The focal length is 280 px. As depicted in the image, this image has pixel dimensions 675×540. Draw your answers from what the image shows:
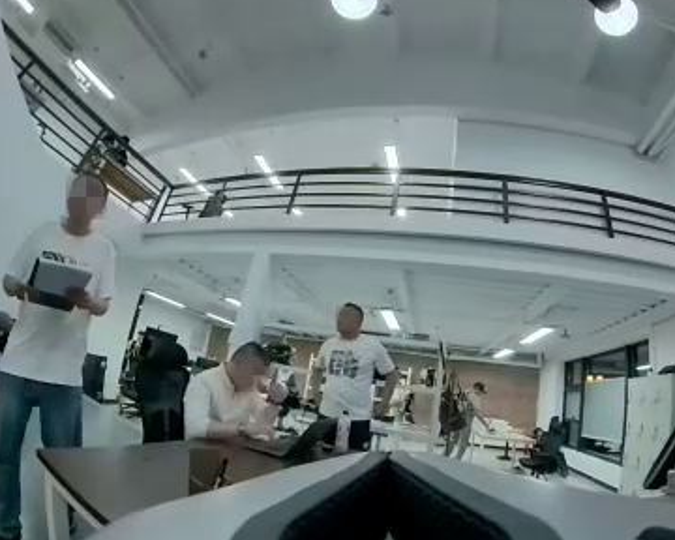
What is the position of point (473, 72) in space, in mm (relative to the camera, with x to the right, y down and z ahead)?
(1884, -3052, 3590)

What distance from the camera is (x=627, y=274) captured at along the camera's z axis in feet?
6.432

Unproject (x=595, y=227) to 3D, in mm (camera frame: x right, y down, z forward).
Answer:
(2783, -581, 2371)

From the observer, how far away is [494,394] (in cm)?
539.6

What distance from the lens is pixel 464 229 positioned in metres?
2.557

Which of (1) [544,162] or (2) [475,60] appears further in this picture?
(2) [475,60]

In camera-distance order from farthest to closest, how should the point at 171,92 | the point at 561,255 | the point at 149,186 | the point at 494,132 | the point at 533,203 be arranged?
1. the point at 171,92
2. the point at 149,186
3. the point at 494,132
4. the point at 533,203
5. the point at 561,255

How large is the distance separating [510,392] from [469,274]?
4.616 metres

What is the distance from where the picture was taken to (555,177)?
295.4cm

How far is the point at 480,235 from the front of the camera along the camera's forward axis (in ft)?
8.150

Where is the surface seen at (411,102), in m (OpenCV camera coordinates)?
(0.964, -2.409, 3.712)

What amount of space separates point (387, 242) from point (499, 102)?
2764 mm

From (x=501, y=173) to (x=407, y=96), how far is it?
1.745 m

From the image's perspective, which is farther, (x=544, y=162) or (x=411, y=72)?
(x=411, y=72)

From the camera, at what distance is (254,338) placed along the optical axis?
2866 mm

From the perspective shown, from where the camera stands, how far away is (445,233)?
8.503ft

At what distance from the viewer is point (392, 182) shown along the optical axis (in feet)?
10.708

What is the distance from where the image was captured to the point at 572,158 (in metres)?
2.979

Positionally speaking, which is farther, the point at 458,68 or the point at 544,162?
the point at 458,68

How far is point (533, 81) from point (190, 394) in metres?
5.334

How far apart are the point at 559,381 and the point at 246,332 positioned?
6.359m

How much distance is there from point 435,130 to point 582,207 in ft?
10.475

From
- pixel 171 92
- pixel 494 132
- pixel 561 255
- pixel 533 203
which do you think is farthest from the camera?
pixel 171 92
